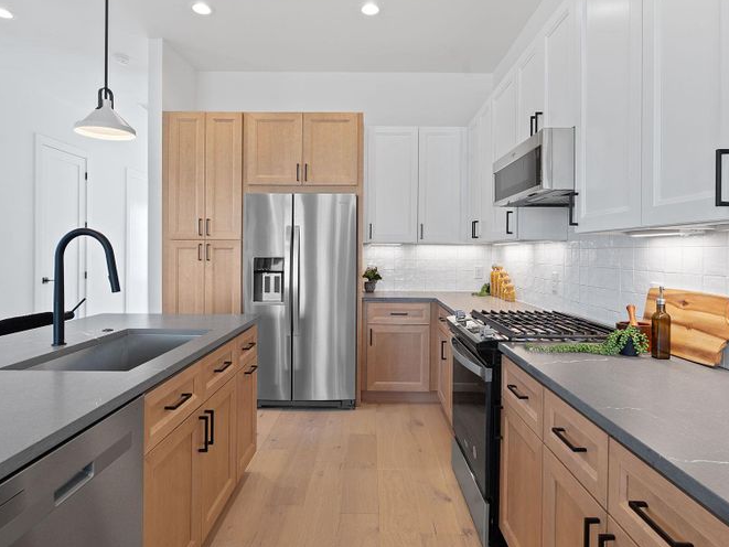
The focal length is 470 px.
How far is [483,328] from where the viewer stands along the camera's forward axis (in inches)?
88.2

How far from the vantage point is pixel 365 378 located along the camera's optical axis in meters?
3.98

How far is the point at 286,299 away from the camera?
379cm

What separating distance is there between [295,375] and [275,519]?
156 centimetres

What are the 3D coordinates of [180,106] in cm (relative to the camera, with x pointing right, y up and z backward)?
(-163, 149, -412)

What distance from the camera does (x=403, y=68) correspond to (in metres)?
4.29

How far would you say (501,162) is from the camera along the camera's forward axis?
8.59ft

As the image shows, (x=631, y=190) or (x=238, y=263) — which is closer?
(x=631, y=190)

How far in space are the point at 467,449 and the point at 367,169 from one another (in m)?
2.59

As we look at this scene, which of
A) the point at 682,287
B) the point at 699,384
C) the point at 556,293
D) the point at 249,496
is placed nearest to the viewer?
the point at 699,384

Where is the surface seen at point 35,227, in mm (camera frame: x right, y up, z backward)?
(-3431, 483, -4895)

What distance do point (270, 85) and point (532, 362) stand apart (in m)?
3.80

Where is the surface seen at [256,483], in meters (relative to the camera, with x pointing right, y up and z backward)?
(-0.60, -1.17, -2.65)

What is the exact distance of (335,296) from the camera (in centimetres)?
380

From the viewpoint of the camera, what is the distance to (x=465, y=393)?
2.39 m

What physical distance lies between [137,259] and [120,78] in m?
3.21

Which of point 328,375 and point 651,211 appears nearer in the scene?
point 651,211

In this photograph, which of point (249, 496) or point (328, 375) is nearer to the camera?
point (249, 496)

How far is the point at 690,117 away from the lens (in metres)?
1.24

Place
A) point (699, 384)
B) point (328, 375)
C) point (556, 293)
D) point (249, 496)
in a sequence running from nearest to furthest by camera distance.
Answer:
point (699, 384) → point (249, 496) → point (556, 293) → point (328, 375)

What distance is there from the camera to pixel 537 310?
313 cm

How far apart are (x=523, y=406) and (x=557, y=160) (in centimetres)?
105

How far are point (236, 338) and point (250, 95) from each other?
9.74 feet
